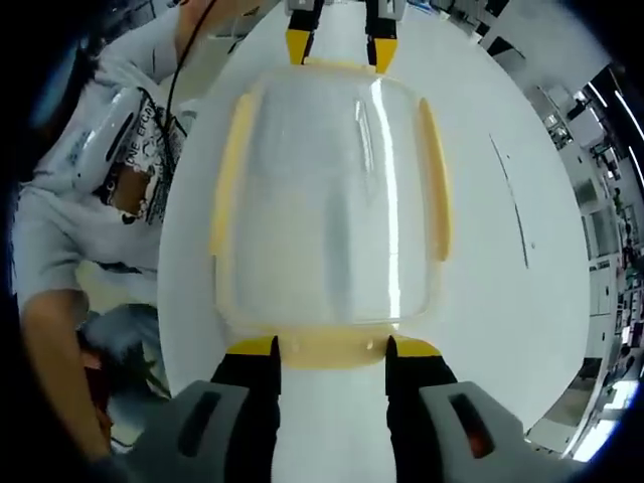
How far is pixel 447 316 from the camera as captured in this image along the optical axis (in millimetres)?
223

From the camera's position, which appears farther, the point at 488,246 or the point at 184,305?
the point at 488,246

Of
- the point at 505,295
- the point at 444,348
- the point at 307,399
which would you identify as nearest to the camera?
the point at 307,399

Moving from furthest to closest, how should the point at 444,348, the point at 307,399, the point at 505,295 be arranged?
1. the point at 505,295
2. the point at 444,348
3. the point at 307,399

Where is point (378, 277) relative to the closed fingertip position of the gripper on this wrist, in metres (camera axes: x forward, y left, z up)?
(0.069, -0.031, 0.025)

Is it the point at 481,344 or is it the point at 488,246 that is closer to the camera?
the point at 481,344

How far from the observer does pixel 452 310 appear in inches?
8.89

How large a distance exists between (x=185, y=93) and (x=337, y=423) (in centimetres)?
84.4

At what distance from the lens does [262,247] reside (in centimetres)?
18.6

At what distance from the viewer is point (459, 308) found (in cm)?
22.7

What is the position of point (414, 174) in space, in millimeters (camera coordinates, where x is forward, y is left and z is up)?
(225, -93, 81)

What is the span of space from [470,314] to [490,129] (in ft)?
1.33

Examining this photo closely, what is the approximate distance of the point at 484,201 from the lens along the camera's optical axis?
270 millimetres

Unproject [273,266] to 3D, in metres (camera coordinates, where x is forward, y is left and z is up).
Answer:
(0.184, 0.054, -0.019)

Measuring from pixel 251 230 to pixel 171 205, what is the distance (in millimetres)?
132

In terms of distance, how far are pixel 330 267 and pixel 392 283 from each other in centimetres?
6.4

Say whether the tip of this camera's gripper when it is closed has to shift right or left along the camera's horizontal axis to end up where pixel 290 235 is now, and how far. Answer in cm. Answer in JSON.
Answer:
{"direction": "left", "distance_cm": 5.1}

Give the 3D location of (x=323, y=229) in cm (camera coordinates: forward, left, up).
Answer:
(19.5, 0.9, 1.4)

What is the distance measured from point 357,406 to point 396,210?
0.22 meters

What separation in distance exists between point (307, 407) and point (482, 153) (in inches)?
18.79

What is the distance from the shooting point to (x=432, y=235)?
218 millimetres

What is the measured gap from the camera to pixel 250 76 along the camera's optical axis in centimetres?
26.7

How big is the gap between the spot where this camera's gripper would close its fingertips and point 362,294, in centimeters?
6.6

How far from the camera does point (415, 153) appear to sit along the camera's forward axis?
0.758 feet

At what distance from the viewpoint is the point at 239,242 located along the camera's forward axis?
0.19 m

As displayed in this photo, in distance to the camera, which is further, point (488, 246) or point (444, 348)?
point (488, 246)

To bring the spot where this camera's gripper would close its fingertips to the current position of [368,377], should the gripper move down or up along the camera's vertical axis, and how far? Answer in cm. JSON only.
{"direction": "down", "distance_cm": 9.0}
